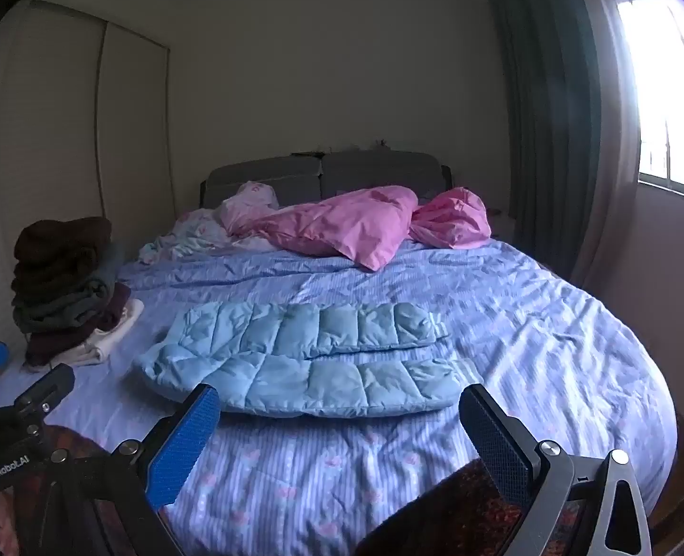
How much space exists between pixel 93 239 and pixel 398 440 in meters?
0.652

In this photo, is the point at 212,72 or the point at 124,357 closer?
the point at 124,357

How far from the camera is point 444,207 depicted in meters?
0.962

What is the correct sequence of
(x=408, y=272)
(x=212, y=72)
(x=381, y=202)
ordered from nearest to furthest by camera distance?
1. (x=408, y=272)
2. (x=381, y=202)
3. (x=212, y=72)

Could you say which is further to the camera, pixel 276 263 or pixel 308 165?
pixel 308 165

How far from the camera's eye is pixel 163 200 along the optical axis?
2103 mm

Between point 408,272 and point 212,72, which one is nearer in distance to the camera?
point 408,272

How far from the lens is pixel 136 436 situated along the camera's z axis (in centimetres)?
29.8

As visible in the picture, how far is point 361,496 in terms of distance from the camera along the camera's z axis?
10.08 inches

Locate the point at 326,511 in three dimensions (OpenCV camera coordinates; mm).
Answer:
(-16, 253, 243)

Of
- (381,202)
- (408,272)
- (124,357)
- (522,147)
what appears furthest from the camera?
(522,147)

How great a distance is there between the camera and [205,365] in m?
0.368

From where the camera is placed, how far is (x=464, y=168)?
2131 millimetres

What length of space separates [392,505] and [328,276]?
0.567 m

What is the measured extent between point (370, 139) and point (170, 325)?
6.721ft

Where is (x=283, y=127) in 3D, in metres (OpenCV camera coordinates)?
(-0.457, -1.204, 2.083)

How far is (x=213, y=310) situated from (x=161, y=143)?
2.298 metres

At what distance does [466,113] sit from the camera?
1962 mm

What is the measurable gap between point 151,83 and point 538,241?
3.305 metres

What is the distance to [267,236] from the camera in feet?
3.164

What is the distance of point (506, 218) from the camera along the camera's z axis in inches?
83.88

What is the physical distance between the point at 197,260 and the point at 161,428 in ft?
3.154

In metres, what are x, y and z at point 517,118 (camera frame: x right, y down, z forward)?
(1.359, -1.266, 1.720)
